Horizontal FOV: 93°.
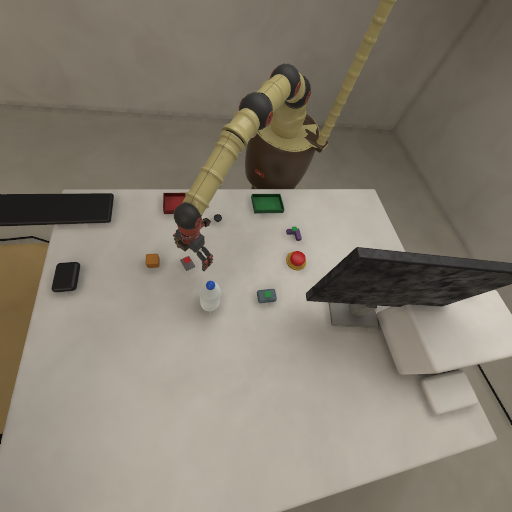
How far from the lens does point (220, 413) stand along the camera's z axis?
821 mm

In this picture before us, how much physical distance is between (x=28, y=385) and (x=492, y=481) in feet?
8.476

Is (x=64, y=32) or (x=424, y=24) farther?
(x=424, y=24)

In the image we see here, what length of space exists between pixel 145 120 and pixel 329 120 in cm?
216.9

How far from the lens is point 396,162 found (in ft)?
9.651

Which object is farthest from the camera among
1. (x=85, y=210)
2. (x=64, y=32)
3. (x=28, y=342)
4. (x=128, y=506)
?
(x=64, y=32)

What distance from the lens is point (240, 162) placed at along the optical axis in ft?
8.075

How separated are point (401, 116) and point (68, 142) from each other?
3.771 metres

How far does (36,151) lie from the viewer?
2.079 metres

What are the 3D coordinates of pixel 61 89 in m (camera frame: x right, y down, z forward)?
(-1.803, -1.544, 2.228)

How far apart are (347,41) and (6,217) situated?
9.638 feet

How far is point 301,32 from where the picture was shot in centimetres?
214.2

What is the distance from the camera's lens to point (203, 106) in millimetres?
2576

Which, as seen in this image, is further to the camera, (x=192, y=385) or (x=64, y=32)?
(x=64, y=32)

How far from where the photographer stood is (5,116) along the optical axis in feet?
7.200

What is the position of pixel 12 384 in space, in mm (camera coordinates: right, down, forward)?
(-1350, 712, 1332)

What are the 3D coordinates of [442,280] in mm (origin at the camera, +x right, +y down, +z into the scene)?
(549, 72, 707)

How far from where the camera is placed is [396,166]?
290.4 centimetres

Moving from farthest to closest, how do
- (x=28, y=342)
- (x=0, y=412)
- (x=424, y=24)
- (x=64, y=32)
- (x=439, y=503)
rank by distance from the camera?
(x=424, y=24) > (x=64, y=32) > (x=439, y=503) > (x=0, y=412) > (x=28, y=342)

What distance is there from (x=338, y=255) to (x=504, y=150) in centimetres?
216.7

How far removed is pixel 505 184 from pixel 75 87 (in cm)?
397.9

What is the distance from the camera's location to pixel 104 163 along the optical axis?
2149 mm

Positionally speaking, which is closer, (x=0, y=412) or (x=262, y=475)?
(x=262, y=475)
